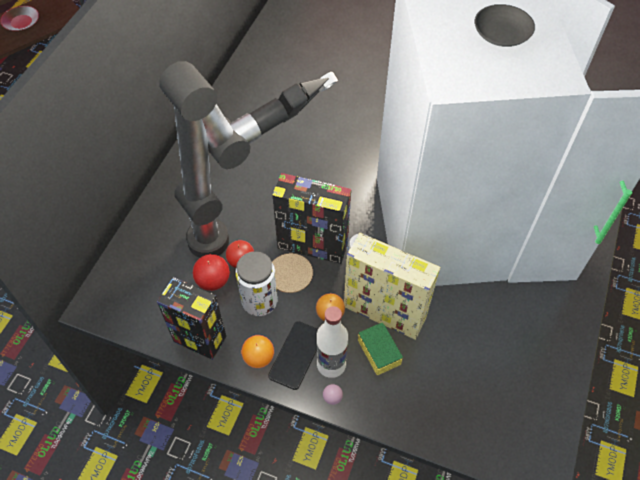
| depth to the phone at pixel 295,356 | 1.46m |
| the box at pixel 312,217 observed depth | 1.46m |
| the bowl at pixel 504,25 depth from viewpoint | 1.16m |
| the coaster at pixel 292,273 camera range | 1.57m |
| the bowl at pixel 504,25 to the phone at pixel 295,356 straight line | 0.76m |
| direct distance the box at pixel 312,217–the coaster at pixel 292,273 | 0.17m |
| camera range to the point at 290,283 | 1.56m |
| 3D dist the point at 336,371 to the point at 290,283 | 0.24m |
